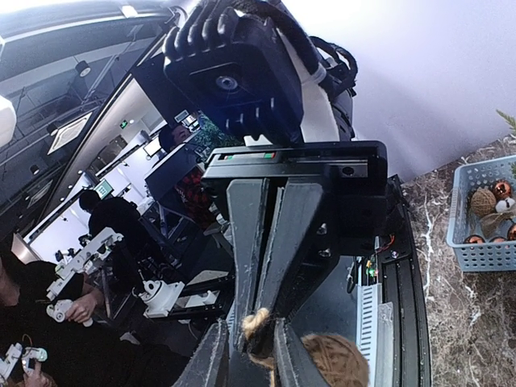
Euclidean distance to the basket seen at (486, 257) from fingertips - 429mm
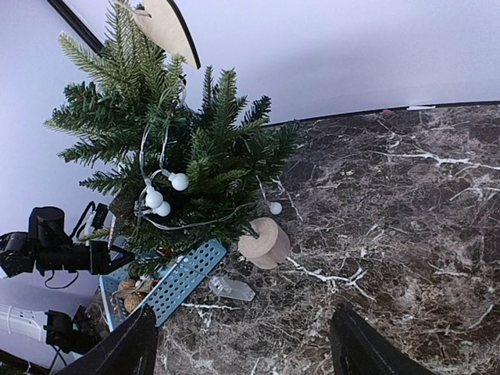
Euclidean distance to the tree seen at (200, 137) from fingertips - 176mm
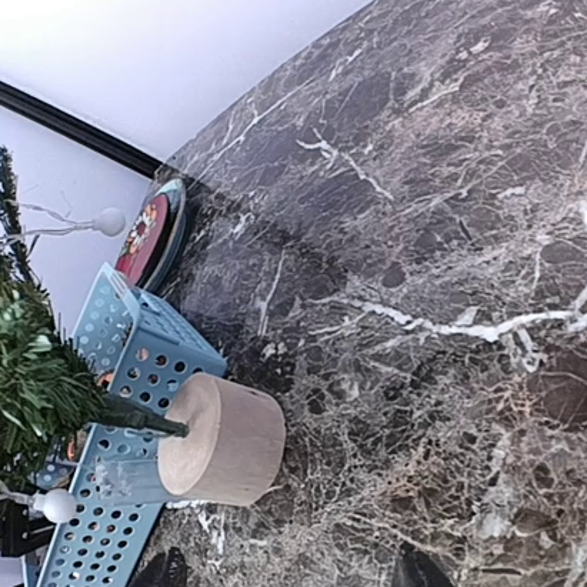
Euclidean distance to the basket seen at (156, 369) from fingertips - 255mm
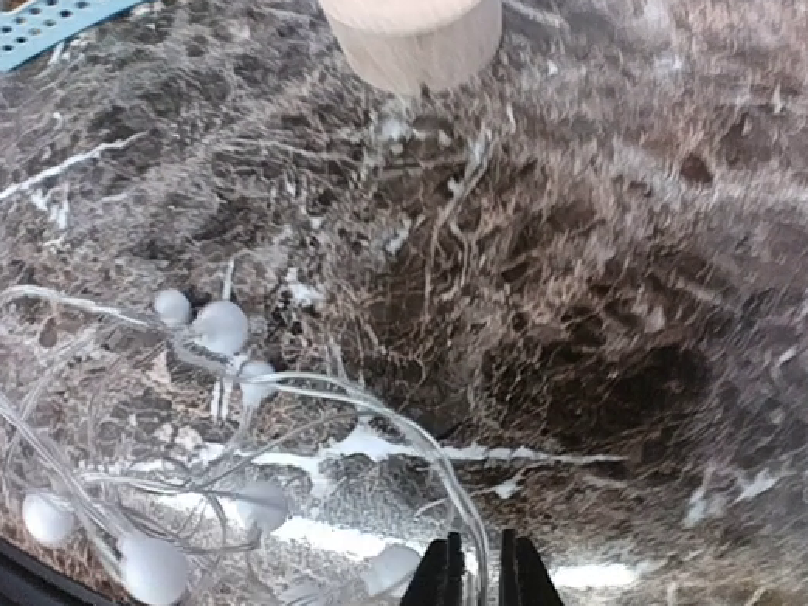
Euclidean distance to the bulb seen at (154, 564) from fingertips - 200mm
